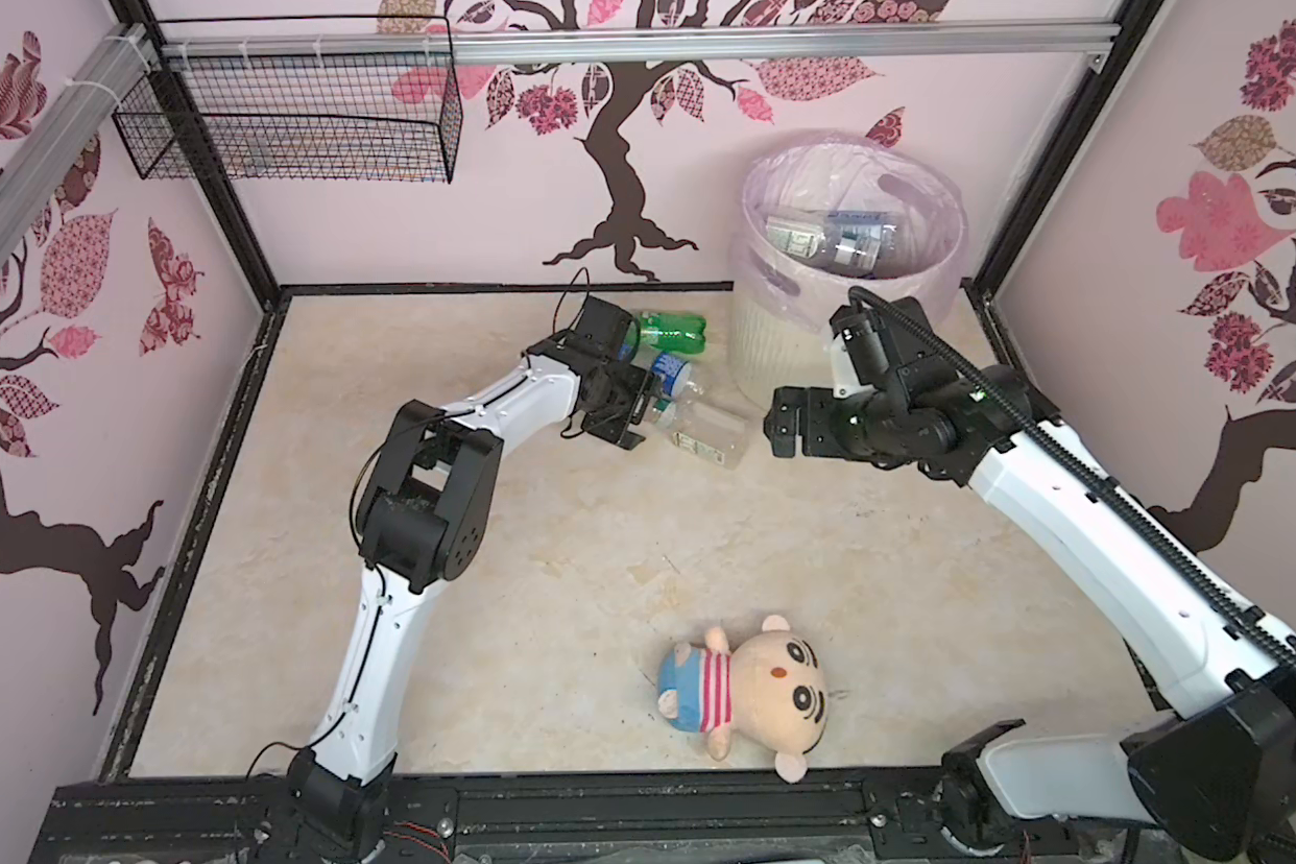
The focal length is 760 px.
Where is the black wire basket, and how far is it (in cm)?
(279, 93), 95.1 cm
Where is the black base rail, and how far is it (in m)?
(606, 860), 0.736 m
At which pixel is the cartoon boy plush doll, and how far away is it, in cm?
(767, 692), 76.3 cm
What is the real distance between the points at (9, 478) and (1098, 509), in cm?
90.9
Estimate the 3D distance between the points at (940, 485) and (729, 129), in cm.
56.6
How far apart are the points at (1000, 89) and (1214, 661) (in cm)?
85.8
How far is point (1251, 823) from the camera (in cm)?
42.1
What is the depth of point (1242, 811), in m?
0.403
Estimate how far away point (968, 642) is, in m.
0.881
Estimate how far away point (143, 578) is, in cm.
93.0
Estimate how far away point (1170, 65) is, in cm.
92.4
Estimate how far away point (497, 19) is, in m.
0.939
